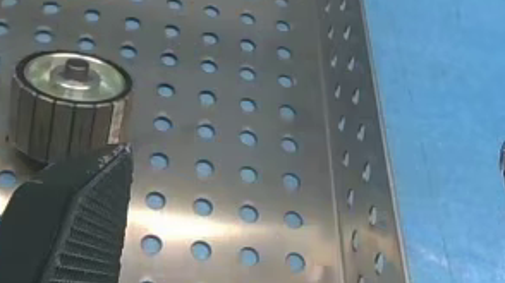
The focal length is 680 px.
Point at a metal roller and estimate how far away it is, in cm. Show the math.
Position in the image: (71, 96)
Edges: (11, 107), (127, 107)
Size in pixels = 127 - 11 = 116 px
Real size ≈ 3.6 cm
Depth = focal length × real size / size in pixels = 680 × 3.6 / 116 = 21.1 cm
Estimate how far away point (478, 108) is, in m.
0.322
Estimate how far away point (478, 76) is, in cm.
34.0
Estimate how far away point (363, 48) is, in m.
0.265
